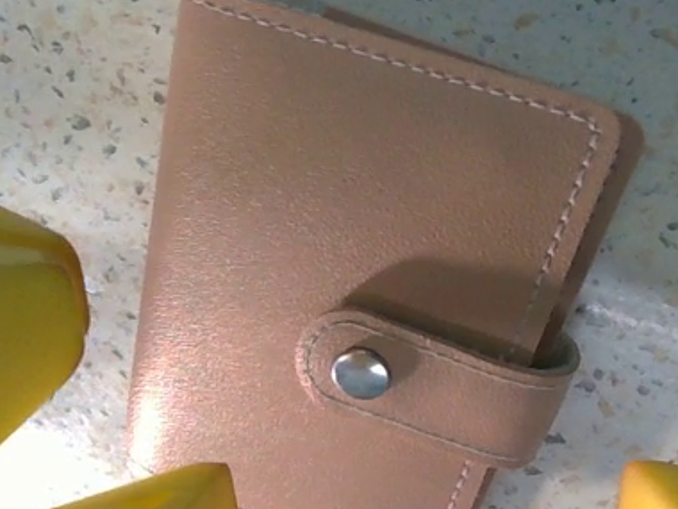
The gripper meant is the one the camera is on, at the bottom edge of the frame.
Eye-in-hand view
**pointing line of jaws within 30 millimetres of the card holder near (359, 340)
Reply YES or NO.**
YES

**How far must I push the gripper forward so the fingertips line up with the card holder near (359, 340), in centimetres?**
2.8

